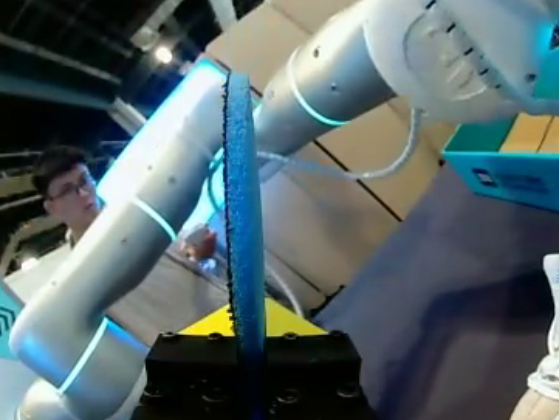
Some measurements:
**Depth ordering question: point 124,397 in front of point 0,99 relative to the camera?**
Yes

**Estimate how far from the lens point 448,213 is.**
2.5 feet

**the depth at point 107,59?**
17.2 feet

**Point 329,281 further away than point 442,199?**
Yes

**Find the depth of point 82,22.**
13.2 feet

